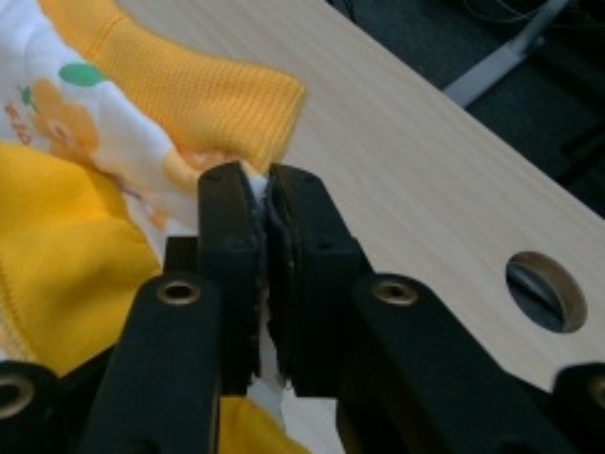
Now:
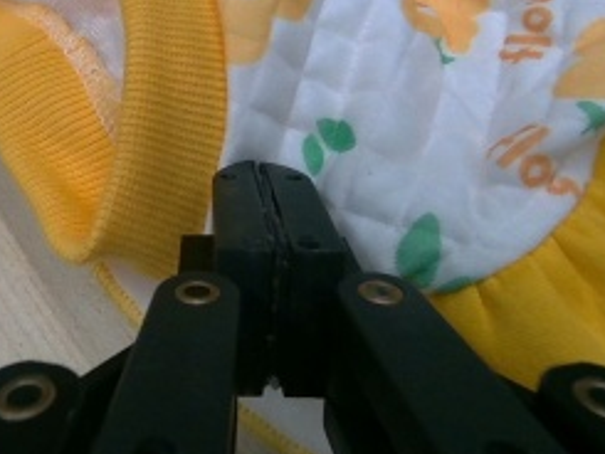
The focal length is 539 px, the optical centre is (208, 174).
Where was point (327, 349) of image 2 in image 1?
on the gripper
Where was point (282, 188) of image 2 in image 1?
on the gripper
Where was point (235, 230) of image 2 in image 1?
on the gripper
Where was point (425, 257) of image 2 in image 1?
out of view
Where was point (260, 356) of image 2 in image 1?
on the gripper
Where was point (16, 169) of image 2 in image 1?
out of view
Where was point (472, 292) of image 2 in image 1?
out of view
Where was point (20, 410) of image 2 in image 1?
on the gripper
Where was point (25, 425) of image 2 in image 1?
on the gripper
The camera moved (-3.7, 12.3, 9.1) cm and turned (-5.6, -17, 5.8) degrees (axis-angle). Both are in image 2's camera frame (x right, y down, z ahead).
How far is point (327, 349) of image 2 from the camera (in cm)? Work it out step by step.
Match in image 1: it moves with the camera, so can't triangulate
Depth ~ 7.5 cm
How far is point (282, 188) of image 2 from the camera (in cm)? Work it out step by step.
Match in image 1: it moves with the camera, so can't triangulate
Depth ~ 8.6 cm
